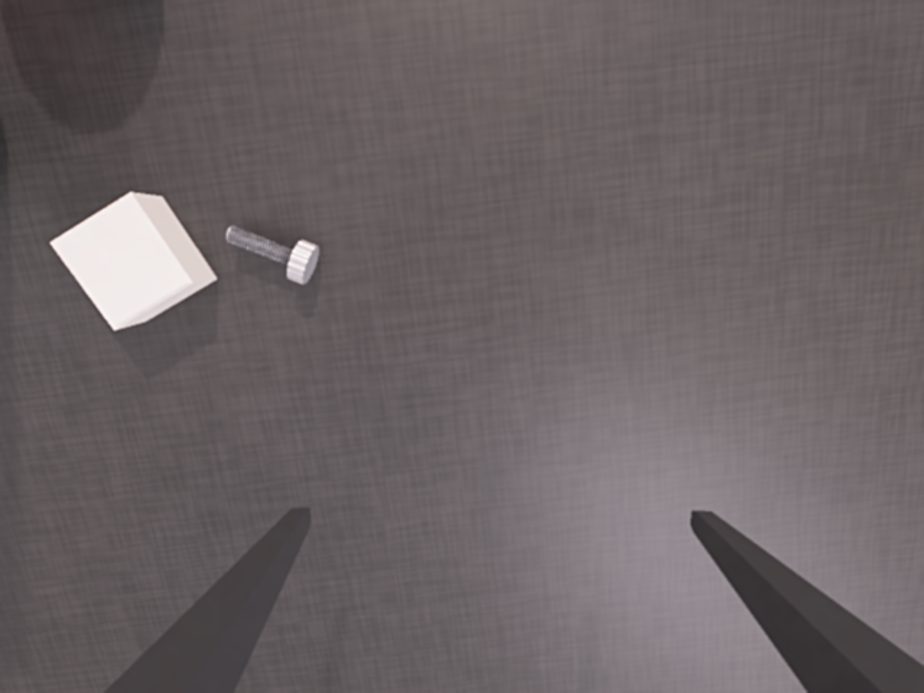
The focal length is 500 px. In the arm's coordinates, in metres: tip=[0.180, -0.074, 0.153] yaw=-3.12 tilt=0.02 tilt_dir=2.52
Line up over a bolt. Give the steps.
Bolt: pixel (296, 259)
Going straight down, the gripper lands at: (484, 424)
Error right in the picture ≈ -0.054 m
Error up in the picture ≈ 0.054 m
Picture right, in the arm's axes = (cos(yaw), sin(yaw)) = (cos(-3.12), sin(-3.12)) = (-1.000, -0.022)
Picture up, in the arm's axes = (-sin(yaw), cos(yaw)) = (0.022, -1.000)
Move = error right × picture right + error up × picture up = -0.054 × (-1.000, -0.022) + 0.054 × (0.022, -1.000) = (0.055, -0.053) m
Goal = tip + move = (0.180, -0.074) + (0.055, -0.053) = (0.235, -0.127) m
Length of the move = √(0.055² + (-0.053)²) = 0.076 m
Lined up already (within 0.02 m)? 0.076 ≥ 0.02, so no
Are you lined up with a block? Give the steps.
Block: pixel (133, 259)
Going straight down, the gripper lands at: (484, 424)
Error right in the picture ≈ -0.097 m
Error up in the picture ≈ 0.054 m
Picture right, in the arm's axes = (cos(yaw), sin(yaw)) = (cos(-3.12), sin(-3.12)) = (-1.000, -0.022)
Picture up, in the arm's axes = (-sin(yaw), cos(yaw)) = (0.022, -1.000)
Move = error right × picture right + error up × picture up = -0.097 × (-1.000, -0.022) + 0.054 × (0.022, -1.000) = (0.098, -0.052) m
Goal = tip + move = (0.180, -0.074) + (0.098, -0.052) = (0.278, -0.126) m
Length of the move = √(0.098² + (-0.052)²) = 0.111 m
Lined up (within 0.02 m)? 0.111 ≥ 0.02, so no
